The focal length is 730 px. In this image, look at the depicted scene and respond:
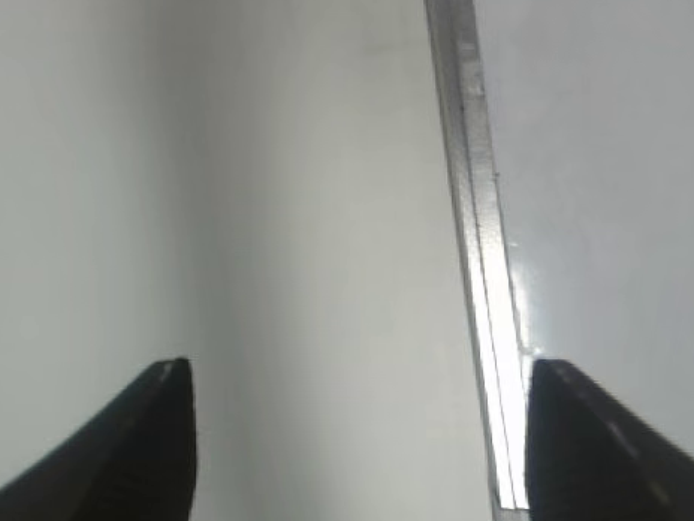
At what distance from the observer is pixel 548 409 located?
0.105 meters

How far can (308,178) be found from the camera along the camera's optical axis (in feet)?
1.034

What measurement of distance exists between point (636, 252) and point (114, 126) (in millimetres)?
229

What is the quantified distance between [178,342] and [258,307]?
0.132 ft

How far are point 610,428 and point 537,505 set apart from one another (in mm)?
25

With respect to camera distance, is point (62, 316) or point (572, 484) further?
point (62, 316)

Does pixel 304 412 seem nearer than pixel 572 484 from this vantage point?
No

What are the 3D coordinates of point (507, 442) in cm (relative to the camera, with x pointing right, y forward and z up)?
(6.8, 31.6, -7.6)

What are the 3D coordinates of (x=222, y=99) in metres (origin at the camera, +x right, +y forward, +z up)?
(-0.055, 0.316, 0.070)

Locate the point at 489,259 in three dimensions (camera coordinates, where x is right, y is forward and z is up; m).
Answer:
(0.060, 0.309, 0.000)

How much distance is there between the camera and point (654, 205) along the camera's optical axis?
0.976ft

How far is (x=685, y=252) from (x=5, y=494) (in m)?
0.279

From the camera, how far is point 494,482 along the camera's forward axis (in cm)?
31.9

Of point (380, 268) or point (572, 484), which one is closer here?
point (572, 484)

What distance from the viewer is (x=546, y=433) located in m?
0.107

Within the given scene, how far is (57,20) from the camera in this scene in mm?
322

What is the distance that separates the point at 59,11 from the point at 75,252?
0.108 metres

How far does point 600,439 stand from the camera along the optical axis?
91mm

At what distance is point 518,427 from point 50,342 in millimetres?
212

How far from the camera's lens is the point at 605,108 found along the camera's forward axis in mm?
295

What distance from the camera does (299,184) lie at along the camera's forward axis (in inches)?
12.44
